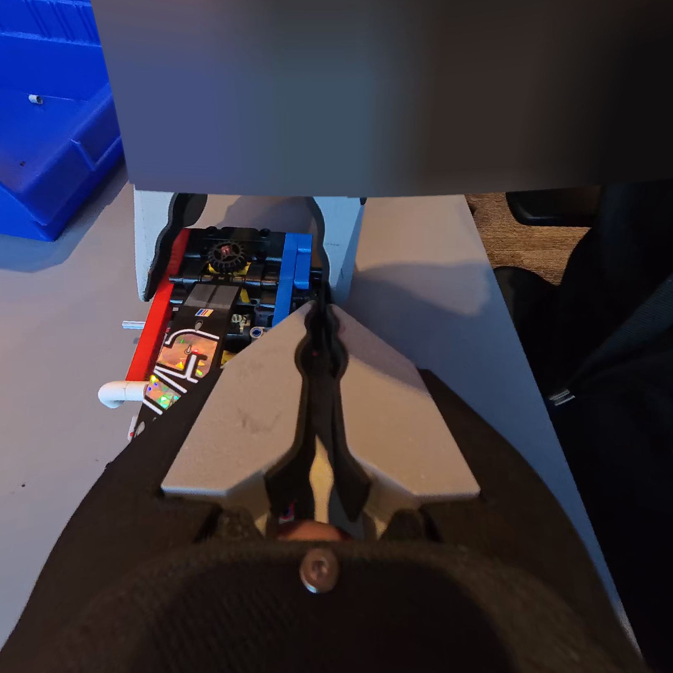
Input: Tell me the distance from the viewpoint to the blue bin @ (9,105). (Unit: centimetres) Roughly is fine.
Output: About 32 centimetres.
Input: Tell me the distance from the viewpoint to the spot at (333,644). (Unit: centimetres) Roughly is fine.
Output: About 4 centimetres.
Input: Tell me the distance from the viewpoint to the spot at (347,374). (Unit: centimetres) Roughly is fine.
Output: About 9 centimetres.
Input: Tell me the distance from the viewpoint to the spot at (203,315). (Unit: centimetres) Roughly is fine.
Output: About 14 centimetres.
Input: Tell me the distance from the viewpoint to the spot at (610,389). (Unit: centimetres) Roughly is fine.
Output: About 21 centimetres.
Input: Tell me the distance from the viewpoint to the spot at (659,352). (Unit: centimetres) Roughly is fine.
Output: About 19 centimetres.
